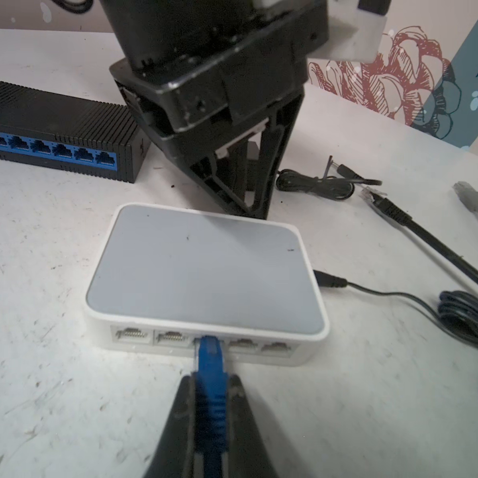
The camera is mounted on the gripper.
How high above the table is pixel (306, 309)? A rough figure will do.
Its height is 0.03 meters.

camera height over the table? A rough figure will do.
It's 0.12 meters up.

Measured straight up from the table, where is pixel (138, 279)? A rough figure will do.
Its height is 0.02 meters.

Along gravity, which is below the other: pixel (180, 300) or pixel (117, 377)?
It's pixel (117, 377).

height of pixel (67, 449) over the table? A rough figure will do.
It's 0.00 meters up.

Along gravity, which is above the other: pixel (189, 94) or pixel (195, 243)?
It's pixel (189, 94).

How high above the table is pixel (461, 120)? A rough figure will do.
It's 0.02 meters up.

